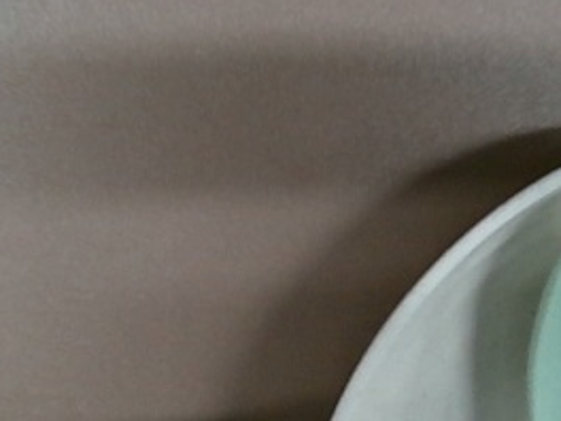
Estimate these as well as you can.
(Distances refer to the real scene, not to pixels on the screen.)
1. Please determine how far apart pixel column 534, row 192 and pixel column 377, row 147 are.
3.7 cm
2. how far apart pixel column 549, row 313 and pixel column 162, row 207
8.5 cm
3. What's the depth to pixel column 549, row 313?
16.8 cm
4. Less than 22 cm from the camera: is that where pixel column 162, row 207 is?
yes
